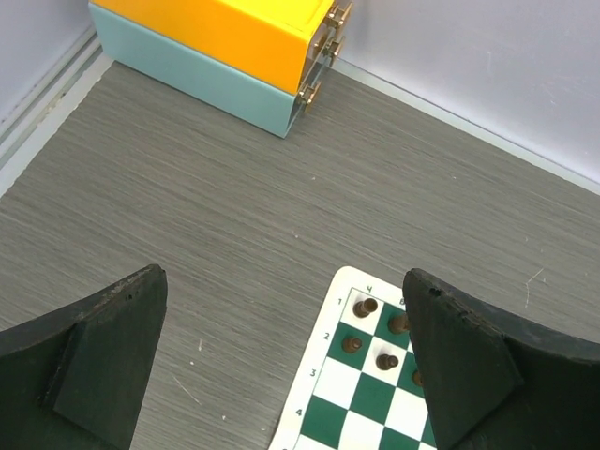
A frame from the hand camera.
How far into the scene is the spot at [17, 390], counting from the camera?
Around 6.7 centimetres

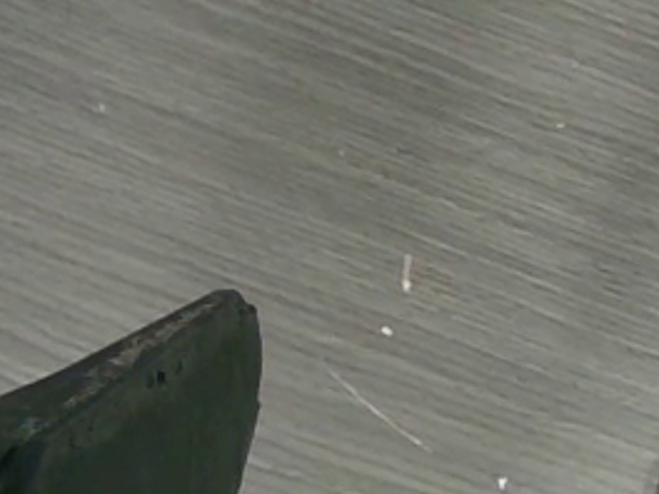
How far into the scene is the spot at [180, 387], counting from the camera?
Around 12.9 centimetres

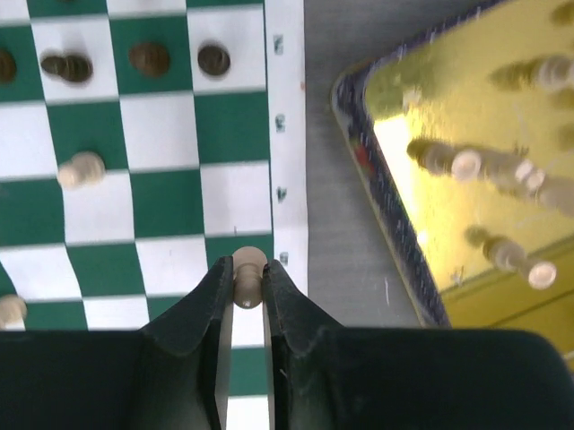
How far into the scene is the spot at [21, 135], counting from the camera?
Around 18.6 centimetres

